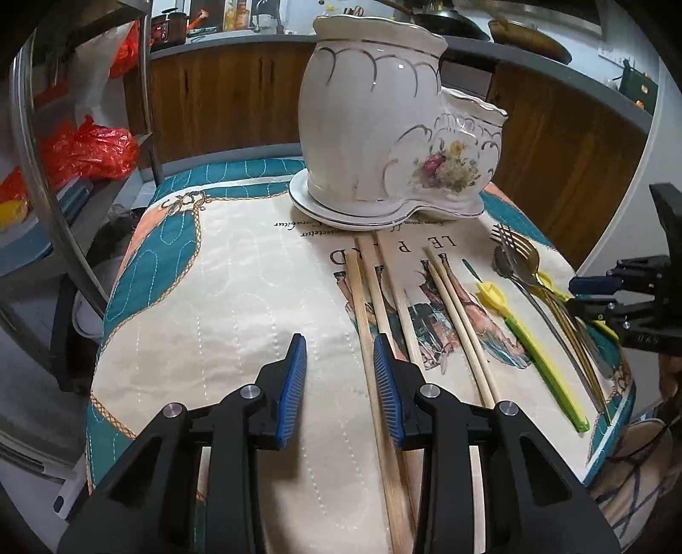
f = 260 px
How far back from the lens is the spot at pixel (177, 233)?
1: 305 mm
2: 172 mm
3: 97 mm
2
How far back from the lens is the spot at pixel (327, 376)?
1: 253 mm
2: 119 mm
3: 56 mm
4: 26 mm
2
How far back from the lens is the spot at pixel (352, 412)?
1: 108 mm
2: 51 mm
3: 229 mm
1
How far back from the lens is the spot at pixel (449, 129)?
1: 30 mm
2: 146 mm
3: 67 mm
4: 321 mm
2
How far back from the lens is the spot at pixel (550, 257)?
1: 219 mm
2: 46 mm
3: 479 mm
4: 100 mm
1
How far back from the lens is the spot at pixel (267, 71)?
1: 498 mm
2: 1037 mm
2
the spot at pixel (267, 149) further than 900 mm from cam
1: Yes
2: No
1
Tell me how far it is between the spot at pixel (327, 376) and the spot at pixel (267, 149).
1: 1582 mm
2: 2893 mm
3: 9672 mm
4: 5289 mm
1
